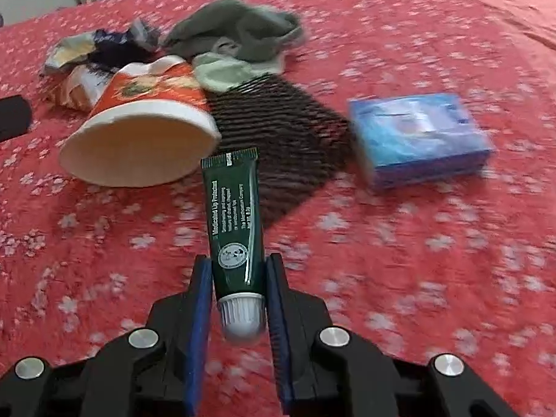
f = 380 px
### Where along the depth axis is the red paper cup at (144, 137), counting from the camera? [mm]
Estimated at 173 mm.

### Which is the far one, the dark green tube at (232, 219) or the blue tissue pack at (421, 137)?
The blue tissue pack is further.

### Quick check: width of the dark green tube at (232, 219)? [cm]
It measures about 1.6 cm.

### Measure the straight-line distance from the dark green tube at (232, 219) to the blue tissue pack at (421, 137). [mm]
About 113 mm, straight-line.

